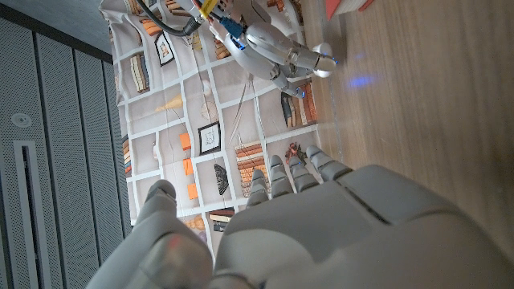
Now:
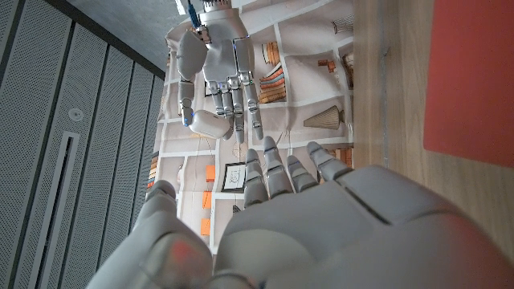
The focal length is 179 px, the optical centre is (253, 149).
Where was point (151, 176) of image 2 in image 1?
[126, 160]
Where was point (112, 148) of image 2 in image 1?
[77, 149]
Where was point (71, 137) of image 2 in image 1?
[24, 146]
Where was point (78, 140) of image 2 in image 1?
[34, 148]
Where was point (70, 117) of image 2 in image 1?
[15, 125]
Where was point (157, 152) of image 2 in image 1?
[125, 135]
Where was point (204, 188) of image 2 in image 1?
[182, 156]
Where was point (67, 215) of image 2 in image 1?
[49, 225]
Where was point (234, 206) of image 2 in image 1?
[216, 165]
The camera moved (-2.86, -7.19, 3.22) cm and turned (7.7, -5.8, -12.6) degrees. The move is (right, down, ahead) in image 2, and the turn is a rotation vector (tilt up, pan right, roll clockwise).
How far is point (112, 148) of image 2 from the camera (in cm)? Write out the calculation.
Match in image 1: (77, 149)
Lens distortion: small
Without the rotation = (77, 149) rotated by (-7.7, 5.8, 12.6) degrees = (111, 139)
Disparity in y = 139 - 148 = -9 px, too small to triangulate
Depth by eye ≈ 130.6 cm
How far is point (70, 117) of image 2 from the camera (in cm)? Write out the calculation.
Match in image 1: (15, 125)
Lens distortion: small
Without the rotation = (15, 125) rotated by (-7.7, 5.8, 12.6) degrees = (71, 108)
Disparity in y = 108 - 117 = -9 px, too small to triangulate
Depth by eye ≈ 108.0 cm
